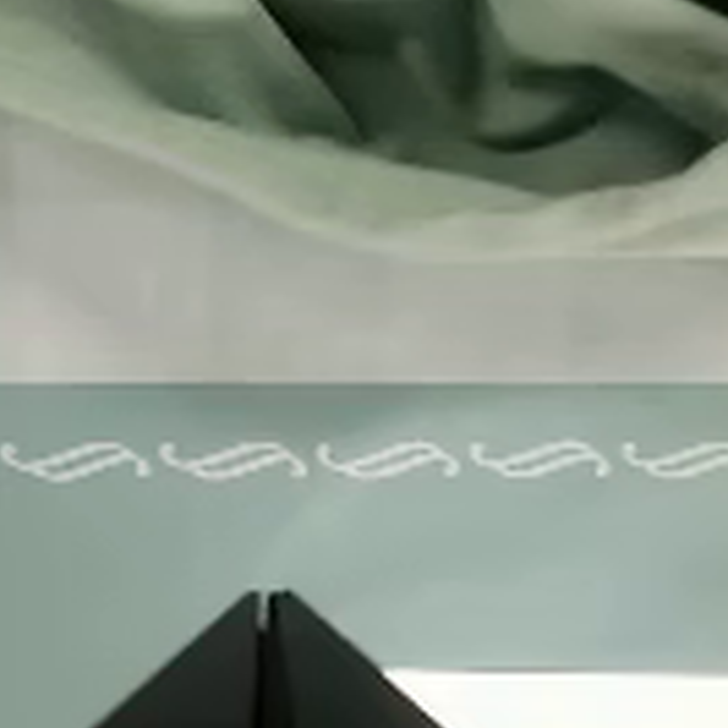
Input: What's the depth to pixel x=511, y=582? [meters] Number only.
Output: 0.327
Input: Please report the distance between the lens and pixel x=24, y=117. [meters] Number only.
Output: 0.265
Input: What's the distance from my viewpoint to pixel x=309, y=216? [meters] Number only.
Output: 0.282
Input: Can you measure pixel x=95, y=309 to pixel x=24, y=117? [meters] Number only.
Output: 0.046
Input: Any idea how far pixel x=243, y=451 is from pixel x=35, y=62? [meters] Number only.
Output: 0.103
Input: Out of pixel x=35, y=62 and pixel x=243, y=451, which is closer in?
Output: pixel x=35, y=62
Input: Camera-to-pixel x=95, y=309 range? [meters] Number only.
Output: 0.283
